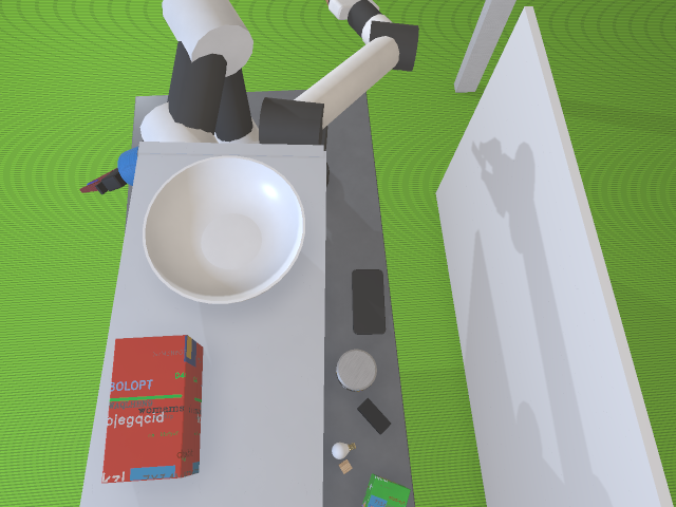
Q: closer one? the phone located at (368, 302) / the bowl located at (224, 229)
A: The bowl.
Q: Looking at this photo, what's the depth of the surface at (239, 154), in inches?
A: Approx. 25.3 inches.
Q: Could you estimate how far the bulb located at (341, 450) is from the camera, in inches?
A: Approx. 38.4 inches.
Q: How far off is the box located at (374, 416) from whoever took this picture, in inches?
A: Approx. 39.7 inches.
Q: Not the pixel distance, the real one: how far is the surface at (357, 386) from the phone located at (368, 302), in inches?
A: Approx. 7.4 inches.
